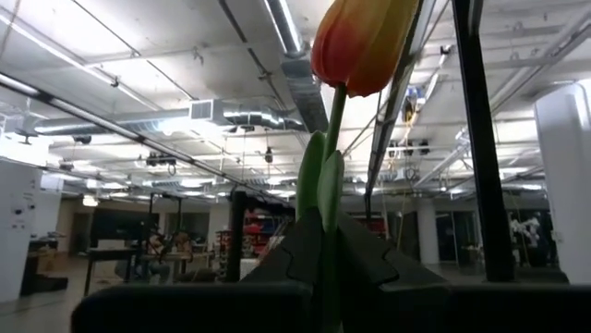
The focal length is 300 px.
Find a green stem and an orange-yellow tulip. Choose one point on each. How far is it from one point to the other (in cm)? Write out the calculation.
Green stem: pixel (339, 98), depth ≈ 10.6 cm
Orange-yellow tulip: pixel (364, 28), depth ≈ 9.6 cm
Difference in the image plane ≈ 2.1 cm
Depth difference = 10.6 - 9.6 = 1.0 cm
Distance = √(difference in the image plane² + depth difference²) = √(2.1² + 1.0²) = 2.3 cm
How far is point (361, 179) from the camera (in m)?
4.67
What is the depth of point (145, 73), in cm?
316.8
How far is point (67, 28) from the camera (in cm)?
257.2
